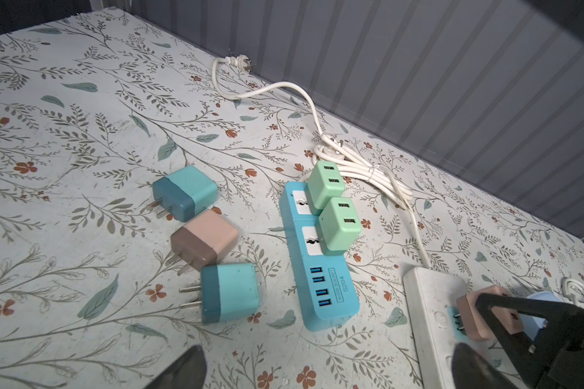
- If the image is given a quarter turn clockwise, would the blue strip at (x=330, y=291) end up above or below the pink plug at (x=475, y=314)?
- above
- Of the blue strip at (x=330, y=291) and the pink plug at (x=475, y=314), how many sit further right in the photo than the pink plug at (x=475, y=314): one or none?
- none
